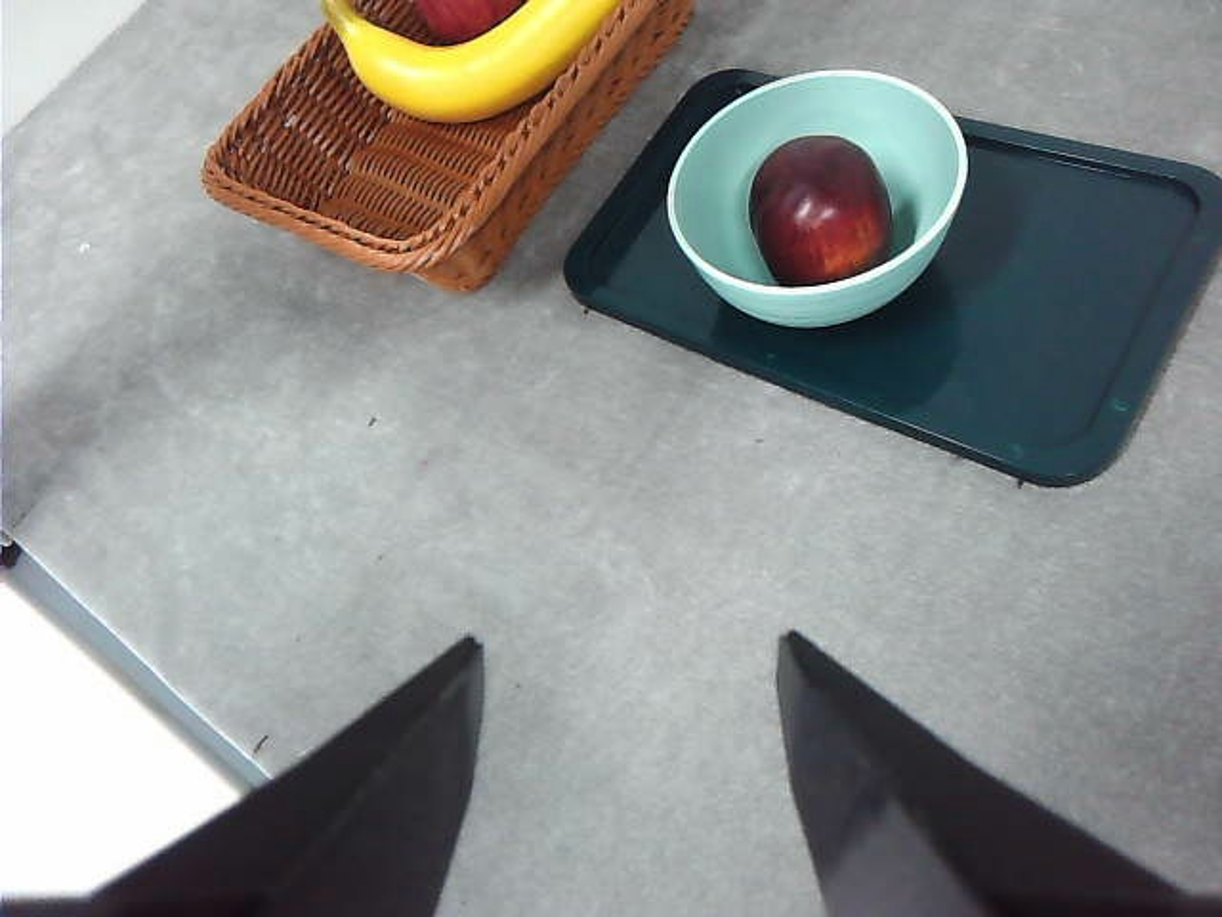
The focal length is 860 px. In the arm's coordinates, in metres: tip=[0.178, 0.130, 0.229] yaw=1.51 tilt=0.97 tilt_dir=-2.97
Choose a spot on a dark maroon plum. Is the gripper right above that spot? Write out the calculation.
Dark maroon plum: at (821, 209)
Going straight down, the gripper lands at: (819, 860)
Offset right in the picture ≈ 0.036 m
Offset up in the picture ≈ 0.229 m
Picture right, in the arm's axes = (cos(yaw), sin(yaw)) = (cos(1.51), sin(1.51)) = (0.061, 0.998)
Picture up, in the arm's axes = (-sin(yaw), cos(yaw)) = (-0.998, 0.061)
Move = offset right * picture right + offset up * picture up = 0.036 * (0.061, 0.998) + 0.229 * (-0.998, 0.061) = (-0.226, 0.050) m
Target = tip + move = (0.178, 0.130) + (-0.226, 0.050) = (-0.048, 0.180) m
Distance to move = sqrt((-0.226)^2 + 0.050^2) = 0.231 m
Lined up (within 0.02 m)? 0.231 >= 0.02, so no
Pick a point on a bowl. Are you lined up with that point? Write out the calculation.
Bowl: at (888, 115)
Going straight down, the gripper lands at: (819, 860)
Offset right in the picture ≈ 0.069 m
Offset up in the picture ≈ 0.282 m
Picture right, in the arm's axes = (cos(yaw), sin(yaw)) = (cos(1.51), sin(1.51)) = (0.061, 0.998)
Picture up, in the arm's axes = (-sin(yaw), cos(yaw)) = (-0.998, 0.061)
Move = offset right * picture right + offset up * picture up = 0.069 * (0.061, 0.998) + 0.282 * (-0.998, 0.061) = (-0.277, 0.086) m
Target = tip + move = (0.178, 0.130) + (-0.277, 0.086) = (-0.099, 0.216) m
Distance to move = sqrt((-0.277)^2 + 0.086^2) = 0.290 m
Lined up (within 0.02 m)? 0.290 >= 0.02, so no
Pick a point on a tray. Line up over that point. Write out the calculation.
Tray: at (1020, 358)
Going straight down, the gripper lands at: (819, 860)
Offset right in the picture ≈ 0.102 m
Offset up in the picture ≈ 0.182 m
Picture right, in the arm's axes = (cos(yaw), sin(yaw)) = (cos(1.51), sin(1.51)) = (0.061, 0.998)
Picture up, in the arm's axes = (-sin(yaw), cos(yaw)) = (-0.998, 0.061)
Move = offset right * picture right + offset up * picture up = 0.102 * (0.061, 0.998) + 0.182 * (-0.998, 0.061) = (-0.175, 0.113) m
Target = tip + move = (0.178, 0.130) + (-0.175, 0.113) = (0.003, 0.243) m
Distance to move = sqrt((-0.175)^2 + 0.113^2) = 0.208 m
Lined up to begin with (within 0.02 m)? 0.208 >= 0.02, so no
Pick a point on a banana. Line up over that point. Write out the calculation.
Banana: at (472, 81)
Going straight down, the gripper lands at: (819, 860)
Offset right in the picture ≈ -0.133 m
Offset up in the picture ≈ 0.383 m
Picture right, in the arm's axes = (cos(yaw), sin(yaw)) = (cos(1.51), sin(1.51)) = (0.061, 0.998)
Picture up, in the arm's axes = (-sin(yaw), cos(yaw)) = (-0.998, 0.061)
Move = offset right * picture right + offset up * picture up = -0.133 * (0.061, 0.998) + 0.383 * (-0.998, 0.061) = (-0.390, -0.109) m
Target = tip + move = (0.178, 0.130) + (-0.390, -0.109) = (-0.212, 0.021) m
Distance to move = sqrt((-0.390)^2 + (-0.109)^2) = 0.405 m
Lined up to begin with (within 0.02 m)? 0.405 >= 0.02, so no
